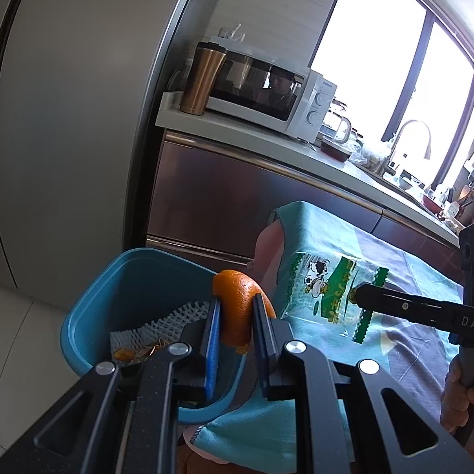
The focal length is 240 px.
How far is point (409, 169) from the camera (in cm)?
132.1
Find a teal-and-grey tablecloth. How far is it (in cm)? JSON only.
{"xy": [312, 229], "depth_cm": 41.0}
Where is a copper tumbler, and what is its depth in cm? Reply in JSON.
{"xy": [202, 80], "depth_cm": 50.5}
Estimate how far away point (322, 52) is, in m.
0.923
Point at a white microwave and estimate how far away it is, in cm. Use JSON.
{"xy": [269, 96], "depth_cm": 64.8}
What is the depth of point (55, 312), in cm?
74.7
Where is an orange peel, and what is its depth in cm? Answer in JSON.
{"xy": [236, 300], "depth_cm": 11.5}
